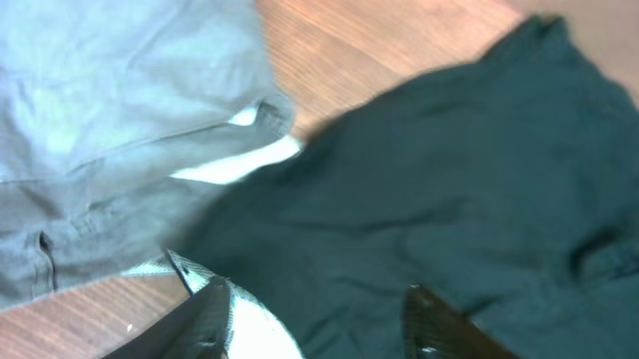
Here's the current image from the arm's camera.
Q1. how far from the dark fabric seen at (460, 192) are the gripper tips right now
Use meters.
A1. 0.235 m

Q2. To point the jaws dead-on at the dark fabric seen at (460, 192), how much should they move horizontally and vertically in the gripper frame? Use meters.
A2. 0.126 m right; 0.066 m down

